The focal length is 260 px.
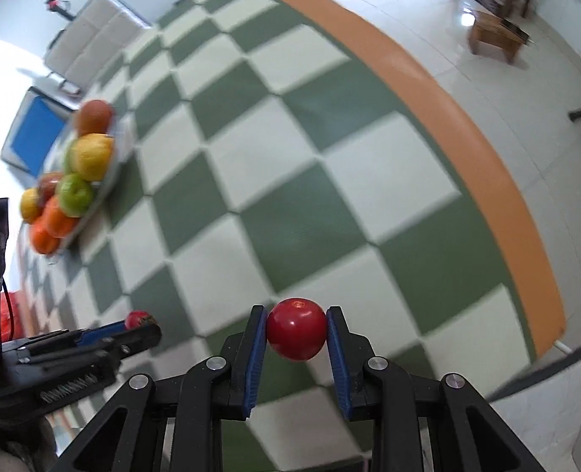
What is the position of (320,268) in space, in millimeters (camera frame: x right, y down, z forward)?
(21, 22, 177)

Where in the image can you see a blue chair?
[36,134]

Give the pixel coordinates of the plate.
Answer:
[106, 180]

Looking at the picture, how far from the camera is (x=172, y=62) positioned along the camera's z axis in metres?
0.26

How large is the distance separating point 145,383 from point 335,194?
0.521 feet

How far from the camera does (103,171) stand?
0.731ft

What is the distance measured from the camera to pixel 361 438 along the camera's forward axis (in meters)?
0.15

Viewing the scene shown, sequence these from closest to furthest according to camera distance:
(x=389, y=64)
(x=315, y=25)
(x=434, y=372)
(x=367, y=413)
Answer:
1. (x=367, y=413)
2. (x=434, y=372)
3. (x=389, y=64)
4. (x=315, y=25)

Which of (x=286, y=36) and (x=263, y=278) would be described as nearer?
(x=263, y=278)

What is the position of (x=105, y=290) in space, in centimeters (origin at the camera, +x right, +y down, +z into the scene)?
(-22.1, 6.3, 24.8)

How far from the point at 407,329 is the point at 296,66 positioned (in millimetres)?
235

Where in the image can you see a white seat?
[95, 33]

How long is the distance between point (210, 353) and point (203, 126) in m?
0.21

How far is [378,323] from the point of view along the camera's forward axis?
0.16 meters

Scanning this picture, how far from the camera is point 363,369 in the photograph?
71 millimetres

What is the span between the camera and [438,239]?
6.07 inches

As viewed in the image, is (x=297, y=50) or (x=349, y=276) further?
(x=297, y=50)

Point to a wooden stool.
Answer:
(496,35)

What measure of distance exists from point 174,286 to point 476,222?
0.817ft

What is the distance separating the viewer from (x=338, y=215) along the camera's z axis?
6.97 inches

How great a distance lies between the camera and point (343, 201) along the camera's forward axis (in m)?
0.18
